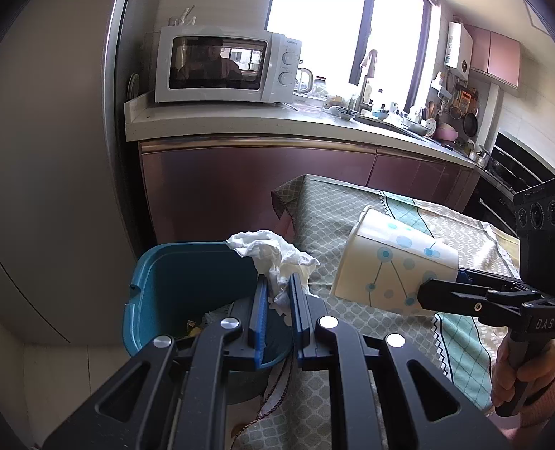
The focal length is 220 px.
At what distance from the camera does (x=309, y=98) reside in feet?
2.384

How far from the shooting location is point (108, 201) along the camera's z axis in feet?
1.115

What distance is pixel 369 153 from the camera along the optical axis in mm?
668

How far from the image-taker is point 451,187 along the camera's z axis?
3.894 feet

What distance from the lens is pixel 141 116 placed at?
1.265 ft

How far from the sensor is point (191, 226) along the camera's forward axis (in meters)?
0.573

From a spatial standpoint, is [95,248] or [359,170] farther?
[359,170]

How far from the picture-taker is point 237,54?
0.491m

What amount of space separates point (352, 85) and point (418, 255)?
121.0cm

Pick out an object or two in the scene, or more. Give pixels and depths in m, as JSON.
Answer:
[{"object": "crumpled tissue", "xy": [274, 255], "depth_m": 0.119}, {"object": "blue bin", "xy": [188, 280], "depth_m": 0.323}]

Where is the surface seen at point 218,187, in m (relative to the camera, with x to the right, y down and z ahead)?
(-0.148, -0.093, 0.532)

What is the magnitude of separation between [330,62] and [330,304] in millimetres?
1369

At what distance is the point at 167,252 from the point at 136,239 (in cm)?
26.3

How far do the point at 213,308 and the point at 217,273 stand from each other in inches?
3.46

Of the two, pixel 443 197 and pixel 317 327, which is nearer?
pixel 317 327

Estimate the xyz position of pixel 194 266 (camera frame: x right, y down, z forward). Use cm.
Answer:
(-12.6, 6.3, 31.6)

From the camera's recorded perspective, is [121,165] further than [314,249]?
Yes

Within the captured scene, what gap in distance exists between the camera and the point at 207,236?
0.616 metres
